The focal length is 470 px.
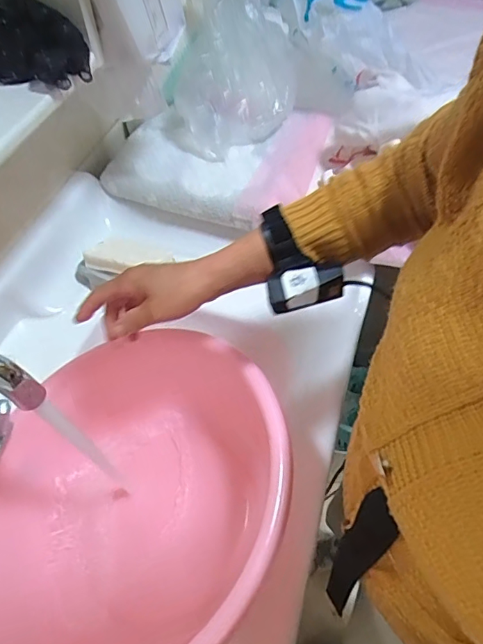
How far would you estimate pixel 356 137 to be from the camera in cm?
62.6

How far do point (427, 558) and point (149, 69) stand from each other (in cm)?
56.3

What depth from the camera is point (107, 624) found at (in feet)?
1.589

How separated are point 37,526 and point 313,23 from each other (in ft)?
2.472

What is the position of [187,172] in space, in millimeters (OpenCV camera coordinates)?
(-77, -216, 689)

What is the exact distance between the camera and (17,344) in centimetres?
61.6

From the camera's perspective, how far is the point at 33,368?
626 mm

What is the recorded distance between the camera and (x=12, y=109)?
45.0cm

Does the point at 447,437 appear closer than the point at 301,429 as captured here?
Yes

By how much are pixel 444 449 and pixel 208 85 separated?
609mm

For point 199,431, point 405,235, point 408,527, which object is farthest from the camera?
point 199,431

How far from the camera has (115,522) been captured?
0.558 meters

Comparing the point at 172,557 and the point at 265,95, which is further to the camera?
the point at 265,95

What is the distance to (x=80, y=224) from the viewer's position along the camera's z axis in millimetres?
671

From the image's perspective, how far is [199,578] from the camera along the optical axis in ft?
1.620

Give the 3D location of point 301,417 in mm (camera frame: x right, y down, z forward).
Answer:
(72, 114, 563)

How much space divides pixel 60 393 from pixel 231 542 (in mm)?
259

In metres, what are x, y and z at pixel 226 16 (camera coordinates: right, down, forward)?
(-0.019, -0.410, 0.635)

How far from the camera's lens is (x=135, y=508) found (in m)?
0.561

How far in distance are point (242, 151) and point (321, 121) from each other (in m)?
0.145

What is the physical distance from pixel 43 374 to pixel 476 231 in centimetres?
56.1

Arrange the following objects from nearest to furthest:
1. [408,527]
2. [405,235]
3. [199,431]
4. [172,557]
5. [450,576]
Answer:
[450,576] → [408,527] → [405,235] → [172,557] → [199,431]

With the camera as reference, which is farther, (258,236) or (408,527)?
(258,236)
